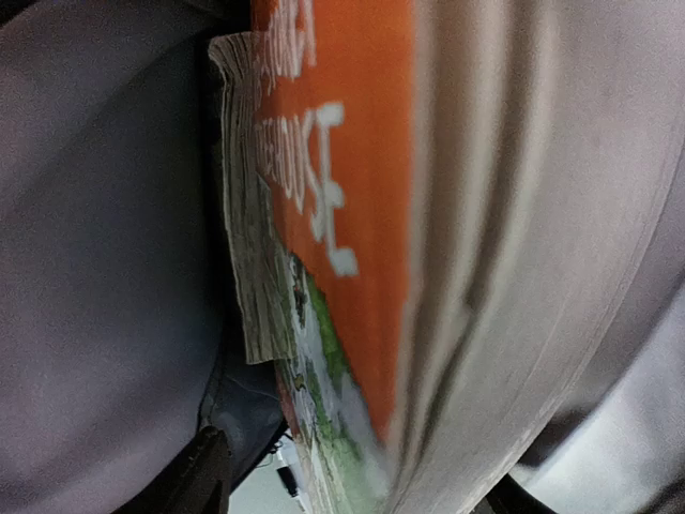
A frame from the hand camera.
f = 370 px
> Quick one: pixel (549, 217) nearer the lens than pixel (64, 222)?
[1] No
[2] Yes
2
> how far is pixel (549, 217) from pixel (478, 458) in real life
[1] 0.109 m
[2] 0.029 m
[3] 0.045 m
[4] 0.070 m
3
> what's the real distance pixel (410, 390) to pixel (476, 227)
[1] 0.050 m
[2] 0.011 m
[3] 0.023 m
3
